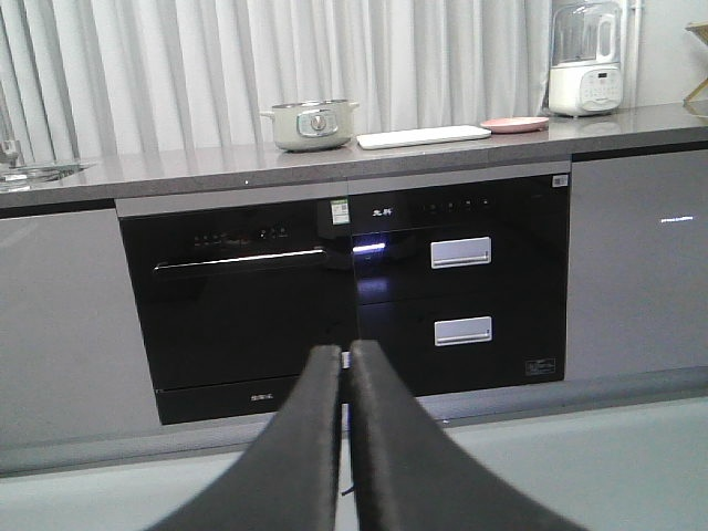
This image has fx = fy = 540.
1. Order the surface at [370, 514] and the surface at [422, 64] by distance to the camera: which is closest?
the surface at [370, 514]
2. Quick one: depth of the tray at [425, 136]?
approximately 1.68 m
3. What's the depth to the pink plate at [516, 124]?
approximately 1.63 m
4. If you stretched a string from the tray at [425, 136] straight to the point at [313, 124], how long would it be?
approximately 0.36 m
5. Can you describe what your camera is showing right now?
I see a kitchen counter with a pot, a white board or tray, a pink plate and a blender-like appliance on top, black built-in appliances below, a pale curtain behind, and dark gripper fingers in the foreground.
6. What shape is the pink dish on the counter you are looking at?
It is round and shallow.
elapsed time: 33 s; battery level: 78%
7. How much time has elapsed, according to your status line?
33 seconds have elapsed.
